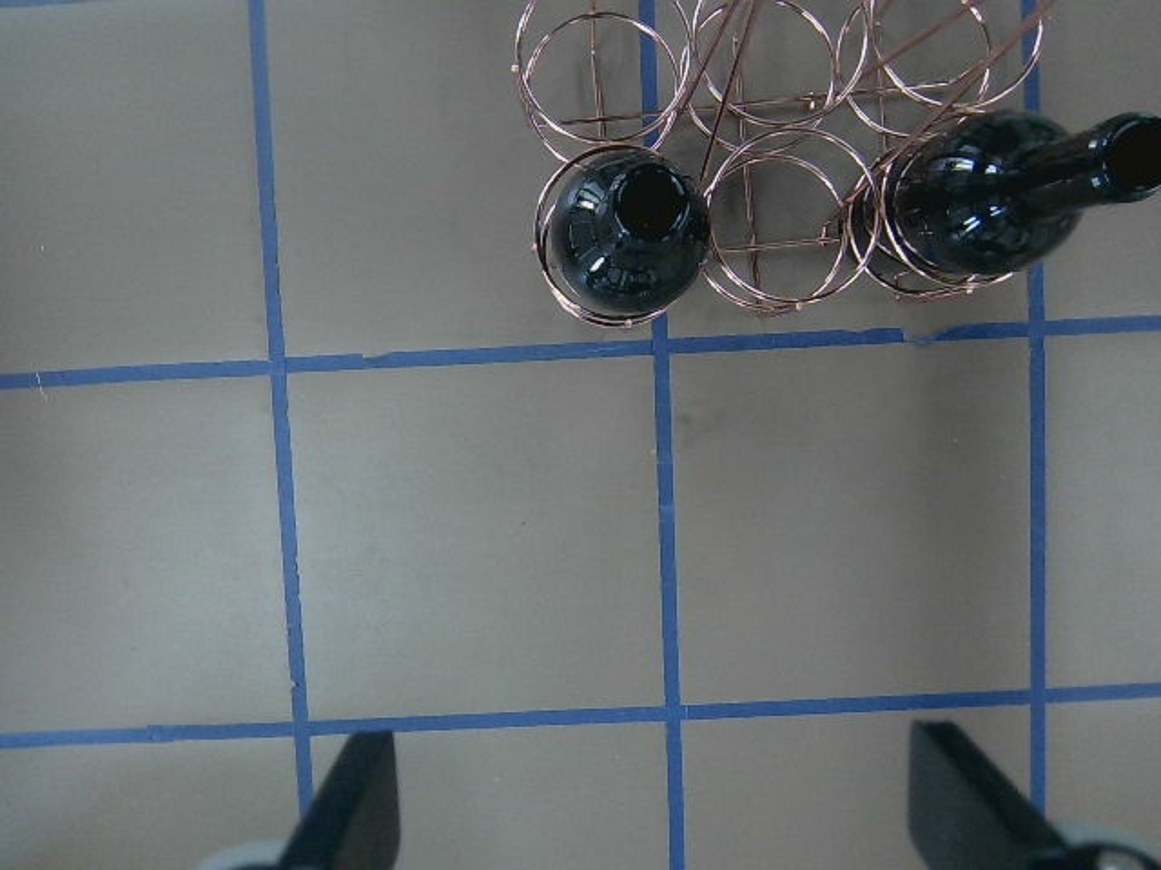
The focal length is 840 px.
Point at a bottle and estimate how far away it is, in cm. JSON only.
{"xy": [630, 218], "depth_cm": 27.6}
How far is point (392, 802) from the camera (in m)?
0.14
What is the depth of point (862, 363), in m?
0.53
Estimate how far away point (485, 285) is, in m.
0.53
